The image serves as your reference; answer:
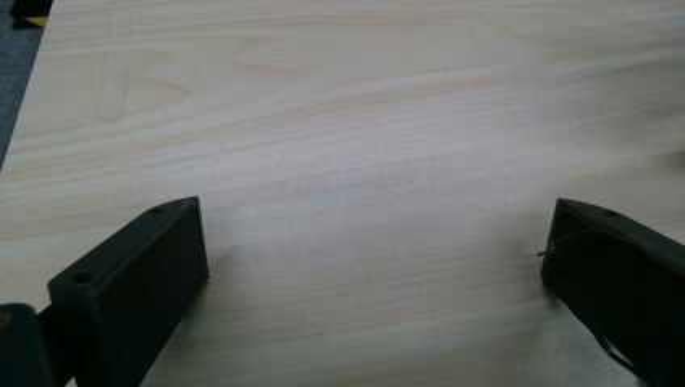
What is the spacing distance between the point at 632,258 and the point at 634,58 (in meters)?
0.111

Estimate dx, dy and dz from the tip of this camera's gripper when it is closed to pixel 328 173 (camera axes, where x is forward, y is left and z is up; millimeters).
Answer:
(1, 14, 14)

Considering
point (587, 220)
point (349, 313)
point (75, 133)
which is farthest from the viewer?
point (75, 133)

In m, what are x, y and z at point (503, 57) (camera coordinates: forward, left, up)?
(0.135, -0.062, 0.053)

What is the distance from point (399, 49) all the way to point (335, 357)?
11.3cm

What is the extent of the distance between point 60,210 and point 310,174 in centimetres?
8.0

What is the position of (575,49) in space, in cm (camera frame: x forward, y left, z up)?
(13.7, -9.2, 5.7)

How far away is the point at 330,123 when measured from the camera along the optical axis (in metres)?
0.123

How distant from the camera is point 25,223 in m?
0.108

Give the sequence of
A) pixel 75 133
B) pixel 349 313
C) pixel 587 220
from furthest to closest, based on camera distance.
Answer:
pixel 75 133 → pixel 349 313 → pixel 587 220

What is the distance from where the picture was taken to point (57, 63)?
136mm

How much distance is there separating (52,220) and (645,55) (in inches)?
8.61

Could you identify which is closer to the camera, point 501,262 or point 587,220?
point 587,220

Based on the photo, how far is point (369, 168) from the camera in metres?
0.115

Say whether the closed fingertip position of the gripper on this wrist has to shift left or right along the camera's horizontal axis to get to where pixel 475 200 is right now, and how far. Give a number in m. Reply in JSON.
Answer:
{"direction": "right", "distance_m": 0.032}

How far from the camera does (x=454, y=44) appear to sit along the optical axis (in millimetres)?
138

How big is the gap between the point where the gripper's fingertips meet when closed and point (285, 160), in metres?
0.034

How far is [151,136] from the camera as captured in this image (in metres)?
0.121

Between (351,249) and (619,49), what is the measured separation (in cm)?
13.3

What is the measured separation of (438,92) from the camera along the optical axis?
12.8 centimetres

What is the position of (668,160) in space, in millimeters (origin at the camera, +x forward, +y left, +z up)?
(117, -109, 11)

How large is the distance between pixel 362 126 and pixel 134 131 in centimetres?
8.0

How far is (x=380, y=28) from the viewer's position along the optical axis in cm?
14.2

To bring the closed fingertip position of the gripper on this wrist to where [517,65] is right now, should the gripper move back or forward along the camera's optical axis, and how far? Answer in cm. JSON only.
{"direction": "forward", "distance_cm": 2.0}

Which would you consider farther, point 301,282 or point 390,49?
point 390,49

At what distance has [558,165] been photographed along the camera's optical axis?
11.6 cm

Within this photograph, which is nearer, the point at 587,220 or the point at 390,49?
the point at 587,220
